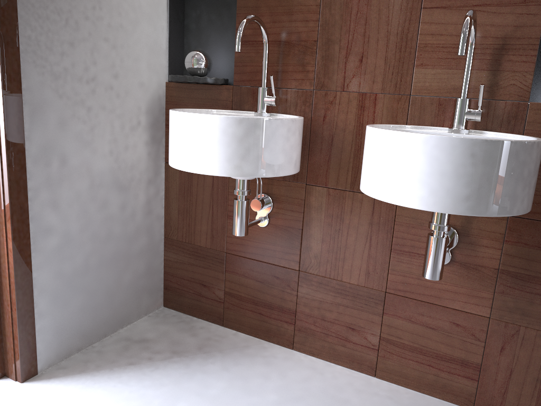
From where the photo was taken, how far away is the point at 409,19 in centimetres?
137

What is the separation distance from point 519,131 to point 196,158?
0.89m

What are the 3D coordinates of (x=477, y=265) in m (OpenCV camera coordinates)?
(0.62, 0.19, 1.40)

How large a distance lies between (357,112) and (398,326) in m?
0.71

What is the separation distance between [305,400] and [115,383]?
606 mm

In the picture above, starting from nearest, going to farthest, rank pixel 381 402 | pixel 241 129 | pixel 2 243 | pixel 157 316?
pixel 241 129 → pixel 2 243 → pixel 381 402 → pixel 157 316

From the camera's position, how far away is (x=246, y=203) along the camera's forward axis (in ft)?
5.09

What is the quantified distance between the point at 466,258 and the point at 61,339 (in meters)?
1.34

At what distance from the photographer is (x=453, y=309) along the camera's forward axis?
1453 millimetres

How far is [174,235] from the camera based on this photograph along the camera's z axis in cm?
195

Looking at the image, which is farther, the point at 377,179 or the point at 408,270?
the point at 408,270

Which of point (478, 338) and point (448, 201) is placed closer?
point (448, 201)

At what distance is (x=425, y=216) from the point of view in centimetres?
144

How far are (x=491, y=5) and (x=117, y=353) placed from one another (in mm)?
1616

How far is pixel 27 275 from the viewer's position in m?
1.43

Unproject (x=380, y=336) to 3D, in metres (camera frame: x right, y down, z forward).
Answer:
(0.37, 0.45, 1.59)

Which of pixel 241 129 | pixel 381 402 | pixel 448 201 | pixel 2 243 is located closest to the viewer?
pixel 448 201

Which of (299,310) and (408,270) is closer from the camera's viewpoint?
(408,270)

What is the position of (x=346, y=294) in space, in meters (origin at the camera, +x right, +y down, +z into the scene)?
(0.26, 0.31, 1.62)

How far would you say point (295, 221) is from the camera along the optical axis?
1.66 metres

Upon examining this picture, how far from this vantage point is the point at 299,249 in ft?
5.49

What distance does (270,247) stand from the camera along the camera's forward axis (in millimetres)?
1728

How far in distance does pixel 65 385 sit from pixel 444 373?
3.94ft
